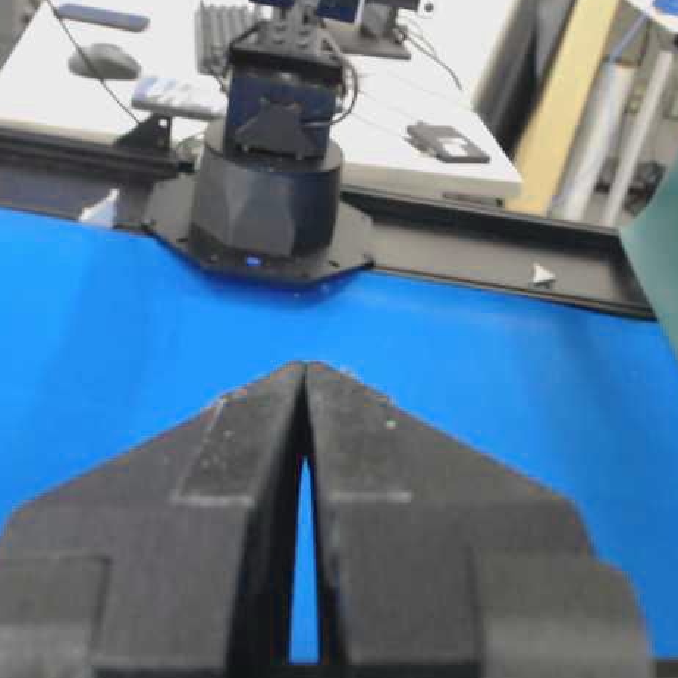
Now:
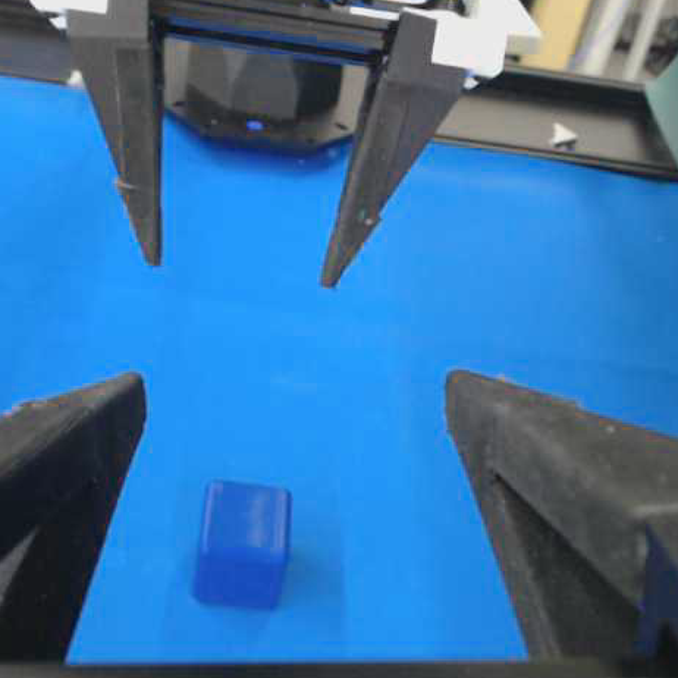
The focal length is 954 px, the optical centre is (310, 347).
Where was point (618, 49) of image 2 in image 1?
[598, 190]
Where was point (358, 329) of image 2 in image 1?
hidden
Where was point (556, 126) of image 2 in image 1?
[536, 267]
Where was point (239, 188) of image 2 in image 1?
[237, 320]
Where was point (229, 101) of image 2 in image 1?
[230, 239]
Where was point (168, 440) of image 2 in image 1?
hidden
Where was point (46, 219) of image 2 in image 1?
[54, 346]
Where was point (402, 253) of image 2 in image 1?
[390, 384]
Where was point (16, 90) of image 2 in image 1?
[31, 224]
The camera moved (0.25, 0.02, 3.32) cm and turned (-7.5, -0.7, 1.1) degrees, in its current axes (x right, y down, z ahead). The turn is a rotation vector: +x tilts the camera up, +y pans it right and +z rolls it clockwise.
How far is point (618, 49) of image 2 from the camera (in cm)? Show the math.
Same point in image 1: (598, 190)
Lens distortion: small
Corrected for the turn = (598, 190) rotated by (7.5, 0.7, -1.1) degrees = (616, 51)
Parallax in x = 616 - 618 = -2 px, too small to triangulate
Depth ≈ 256.9 cm
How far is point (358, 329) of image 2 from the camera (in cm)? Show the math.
Same point in image 1: hidden, so can't triangulate
Depth ≈ 59.2 cm
